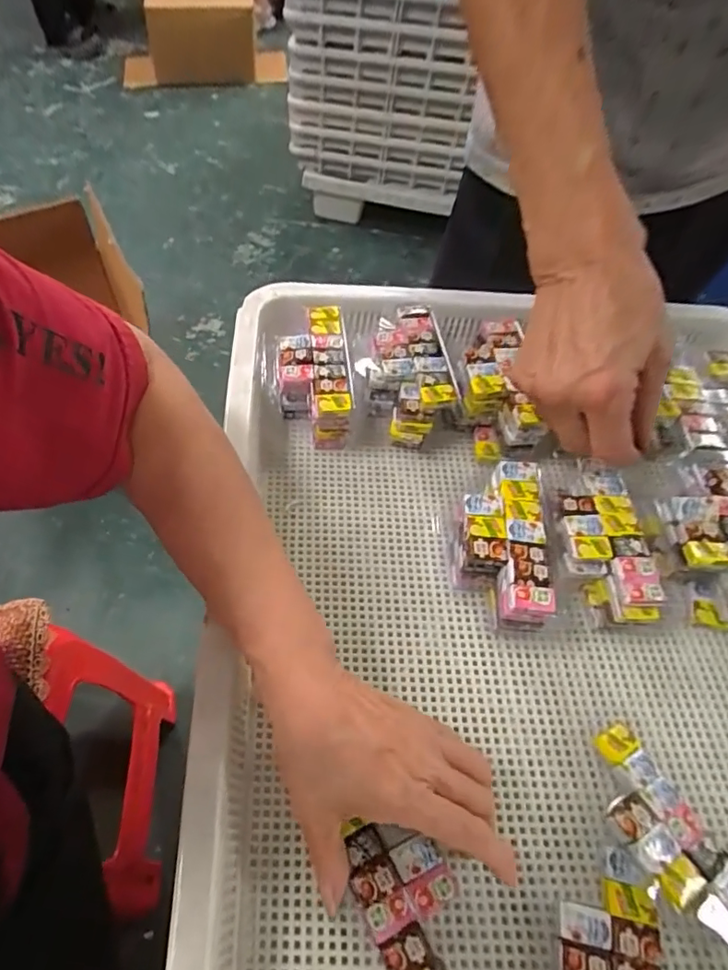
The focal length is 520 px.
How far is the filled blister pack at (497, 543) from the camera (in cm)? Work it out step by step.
Opposite edges: (503, 459), (524, 628)
Actual span ≈ 12.1 cm
Span in pixels = sqrt((524 - 503)^2 + (628 - 459)^2) = 170 px
Distance = focal length * actual span / span in pixels = 520 * 12.1 / 170 = 37.0 cm
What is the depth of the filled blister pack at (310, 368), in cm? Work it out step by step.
Opposite edges: (311, 307), (323, 449)
Actual span ≈ 12.0 cm
Span in pixels = sqrt((323 - 311)^2 + (449 - 307)^2) = 143 px
Distance = focal length * actual span / span in pixels = 520 * 12.0 / 143 = 43.6 cm
